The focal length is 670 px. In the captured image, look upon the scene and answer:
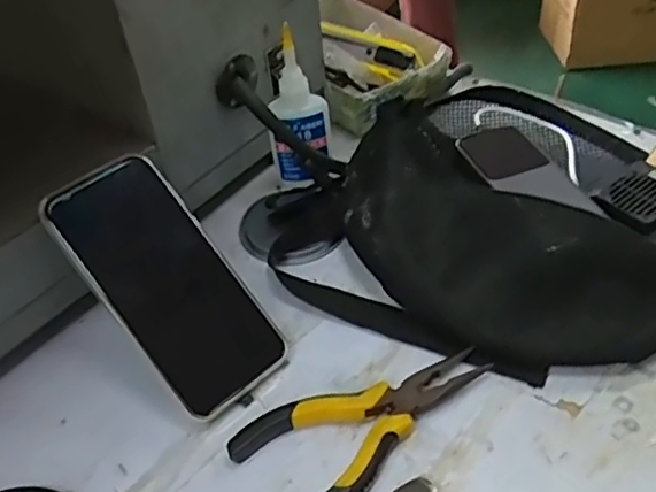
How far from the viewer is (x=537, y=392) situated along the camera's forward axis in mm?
401

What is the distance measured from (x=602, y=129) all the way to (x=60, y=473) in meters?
0.477

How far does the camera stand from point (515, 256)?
41.8cm

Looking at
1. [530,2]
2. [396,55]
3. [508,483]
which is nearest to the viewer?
[508,483]

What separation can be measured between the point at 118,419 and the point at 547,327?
0.267 metres

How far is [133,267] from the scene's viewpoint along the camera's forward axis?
413mm

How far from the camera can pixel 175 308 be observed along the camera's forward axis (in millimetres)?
416

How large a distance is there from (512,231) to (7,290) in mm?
312

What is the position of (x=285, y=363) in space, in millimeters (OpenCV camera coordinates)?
(-27, 75, 431)

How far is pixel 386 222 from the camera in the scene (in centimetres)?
43.6

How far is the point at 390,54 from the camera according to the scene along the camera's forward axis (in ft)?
2.064

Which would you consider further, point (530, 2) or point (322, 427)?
point (530, 2)

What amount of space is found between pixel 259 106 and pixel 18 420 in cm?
26.5

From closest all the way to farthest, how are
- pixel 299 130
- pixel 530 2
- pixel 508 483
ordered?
pixel 508 483 < pixel 299 130 < pixel 530 2

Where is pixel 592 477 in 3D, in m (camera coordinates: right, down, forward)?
(0.143, 0.125, 0.362)

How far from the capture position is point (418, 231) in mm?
431

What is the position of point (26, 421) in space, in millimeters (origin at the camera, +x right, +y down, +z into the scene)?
(-185, 108, 418)

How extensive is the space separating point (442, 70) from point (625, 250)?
0.871 ft

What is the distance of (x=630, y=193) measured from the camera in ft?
1.460

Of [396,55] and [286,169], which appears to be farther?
[396,55]

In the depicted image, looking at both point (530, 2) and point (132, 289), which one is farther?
point (530, 2)

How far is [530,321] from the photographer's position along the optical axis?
412 mm

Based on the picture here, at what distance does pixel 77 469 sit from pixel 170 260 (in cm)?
13.2
